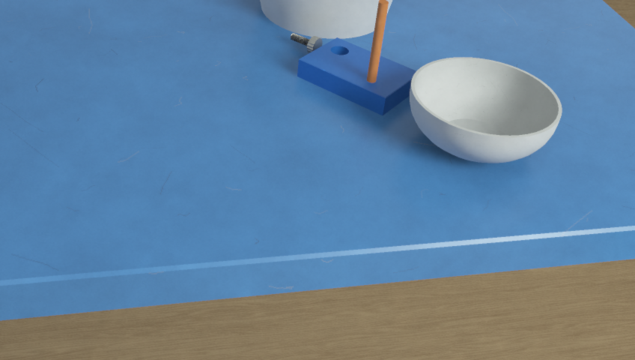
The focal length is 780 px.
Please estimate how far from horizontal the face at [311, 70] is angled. 89 degrees
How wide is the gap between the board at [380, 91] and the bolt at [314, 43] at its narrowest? 10 mm
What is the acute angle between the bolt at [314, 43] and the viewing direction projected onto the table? 60 degrees
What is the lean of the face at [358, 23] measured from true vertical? 11 degrees
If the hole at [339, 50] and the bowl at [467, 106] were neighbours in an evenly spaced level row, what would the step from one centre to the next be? 131 mm
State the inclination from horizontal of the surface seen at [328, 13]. 79 degrees
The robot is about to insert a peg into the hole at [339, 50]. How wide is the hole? 15 mm
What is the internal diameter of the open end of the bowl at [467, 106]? 97 mm
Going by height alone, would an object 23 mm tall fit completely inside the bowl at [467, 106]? Yes
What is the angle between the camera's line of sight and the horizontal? 37 degrees
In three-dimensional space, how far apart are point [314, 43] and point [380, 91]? 87 mm
